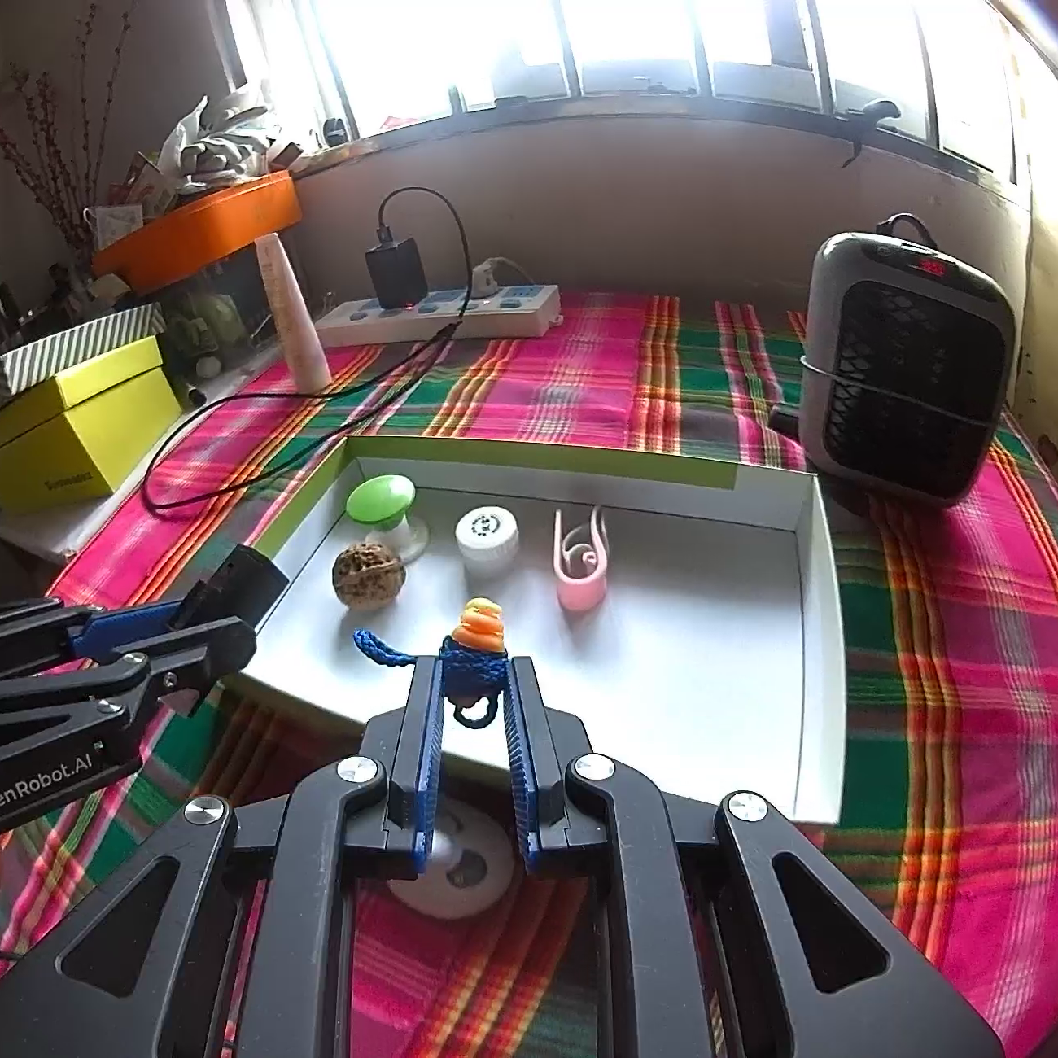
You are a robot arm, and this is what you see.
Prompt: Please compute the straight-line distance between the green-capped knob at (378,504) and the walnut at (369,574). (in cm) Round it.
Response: 4 centimeters.

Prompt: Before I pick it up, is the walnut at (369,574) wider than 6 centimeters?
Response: No.

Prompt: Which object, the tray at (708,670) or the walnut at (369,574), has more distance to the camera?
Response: The walnut.

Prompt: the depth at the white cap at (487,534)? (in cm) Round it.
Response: 21 centimeters.

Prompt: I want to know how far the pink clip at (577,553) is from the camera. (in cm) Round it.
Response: 21 centimeters.

